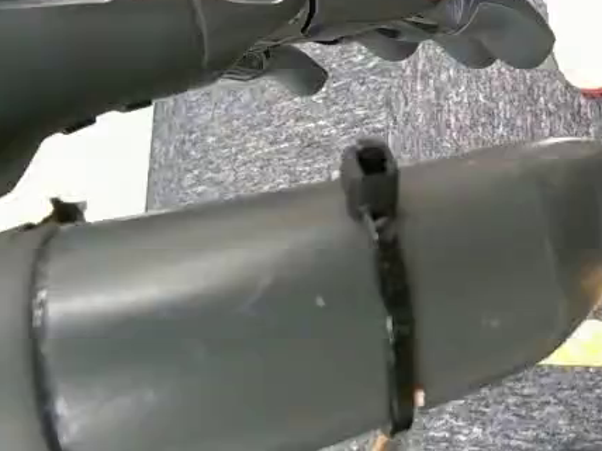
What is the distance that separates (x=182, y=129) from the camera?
115.2 centimetres

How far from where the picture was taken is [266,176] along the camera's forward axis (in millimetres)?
961

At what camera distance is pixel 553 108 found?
61.0cm

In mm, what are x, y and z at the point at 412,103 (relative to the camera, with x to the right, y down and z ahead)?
(145, -158, 760)

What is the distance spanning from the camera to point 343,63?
0.858 metres

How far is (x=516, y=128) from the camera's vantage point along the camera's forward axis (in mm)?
642

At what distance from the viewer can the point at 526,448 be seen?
59.1 cm

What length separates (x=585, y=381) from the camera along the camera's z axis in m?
0.553

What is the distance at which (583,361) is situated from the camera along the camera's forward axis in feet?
1.832

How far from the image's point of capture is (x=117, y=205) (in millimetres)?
1192
